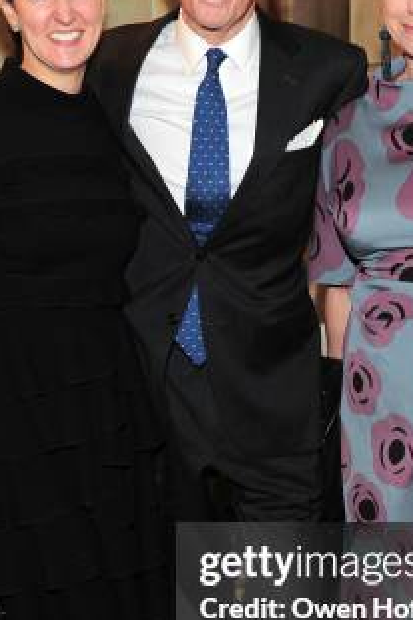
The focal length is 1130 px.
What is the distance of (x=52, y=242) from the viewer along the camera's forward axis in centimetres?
217

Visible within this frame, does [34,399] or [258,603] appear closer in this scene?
[34,399]

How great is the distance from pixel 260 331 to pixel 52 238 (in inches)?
19.4

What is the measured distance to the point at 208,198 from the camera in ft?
7.76

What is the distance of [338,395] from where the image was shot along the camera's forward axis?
2516 millimetres

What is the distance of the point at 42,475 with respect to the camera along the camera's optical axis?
86.0 inches

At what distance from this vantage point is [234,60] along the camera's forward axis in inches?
96.5

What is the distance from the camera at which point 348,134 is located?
7.59 feet

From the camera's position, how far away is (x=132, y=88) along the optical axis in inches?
96.9

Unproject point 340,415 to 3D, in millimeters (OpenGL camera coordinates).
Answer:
(290, -229, -2435)

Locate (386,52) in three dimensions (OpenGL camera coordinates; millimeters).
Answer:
(367, 525, -2330)

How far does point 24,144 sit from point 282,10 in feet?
7.68

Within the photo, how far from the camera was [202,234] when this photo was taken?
2.39 metres

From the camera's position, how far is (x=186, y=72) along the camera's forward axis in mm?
2475

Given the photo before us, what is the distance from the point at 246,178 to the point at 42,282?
18.9 inches

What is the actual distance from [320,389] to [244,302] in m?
0.30

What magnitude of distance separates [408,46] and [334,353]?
72cm

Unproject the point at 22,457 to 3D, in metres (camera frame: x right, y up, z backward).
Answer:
(-0.35, -0.28, -2.17)

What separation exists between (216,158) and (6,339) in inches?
22.8
